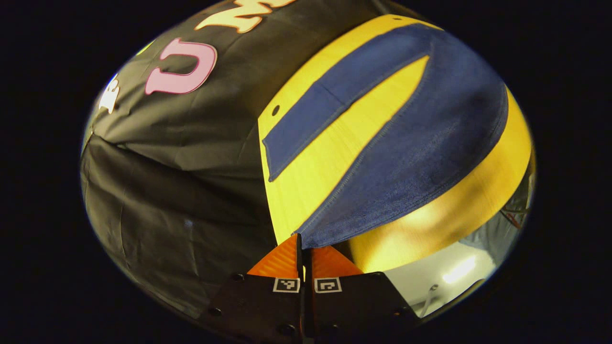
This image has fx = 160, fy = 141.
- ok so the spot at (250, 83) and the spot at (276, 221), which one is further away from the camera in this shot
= spot at (250, 83)
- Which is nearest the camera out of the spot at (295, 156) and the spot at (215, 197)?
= spot at (295, 156)
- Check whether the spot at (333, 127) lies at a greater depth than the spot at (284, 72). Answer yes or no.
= No.
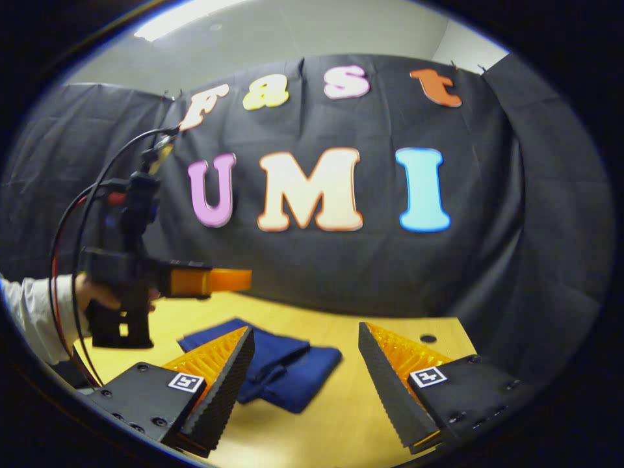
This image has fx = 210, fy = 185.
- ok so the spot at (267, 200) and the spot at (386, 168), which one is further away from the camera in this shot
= spot at (267, 200)
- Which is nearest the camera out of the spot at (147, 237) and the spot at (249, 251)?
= spot at (249, 251)
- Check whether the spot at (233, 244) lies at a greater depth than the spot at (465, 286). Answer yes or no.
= Yes.
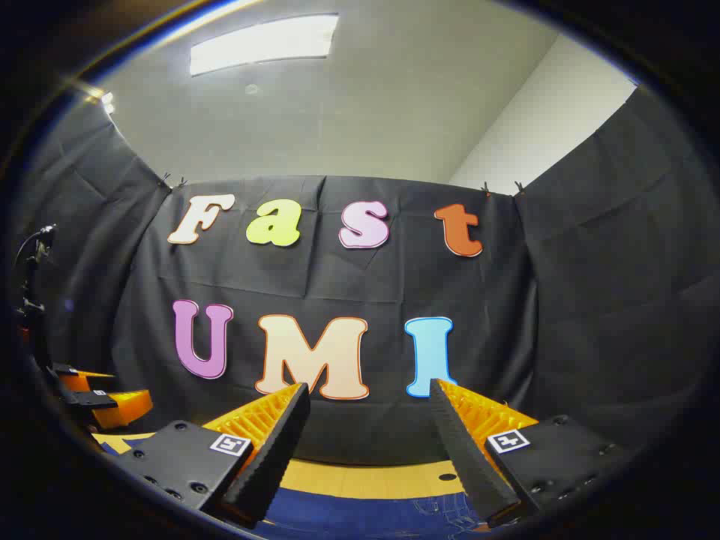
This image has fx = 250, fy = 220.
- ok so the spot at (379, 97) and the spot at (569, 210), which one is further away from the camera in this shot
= spot at (379, 97)
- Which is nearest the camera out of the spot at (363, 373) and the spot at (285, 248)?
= spot at (363, 373)
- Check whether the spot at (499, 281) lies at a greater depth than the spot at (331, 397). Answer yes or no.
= Yes.
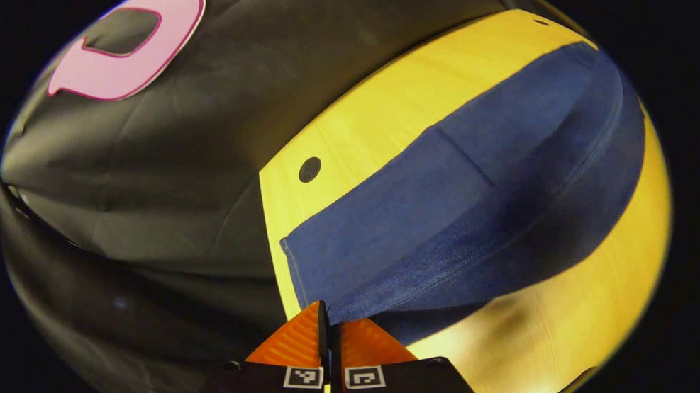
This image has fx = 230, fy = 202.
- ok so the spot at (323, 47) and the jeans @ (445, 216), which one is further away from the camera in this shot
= spot at (323, 47)
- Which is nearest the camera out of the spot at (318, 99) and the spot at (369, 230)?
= spot at (369, 230)
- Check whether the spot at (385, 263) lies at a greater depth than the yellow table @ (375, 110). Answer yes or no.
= No.
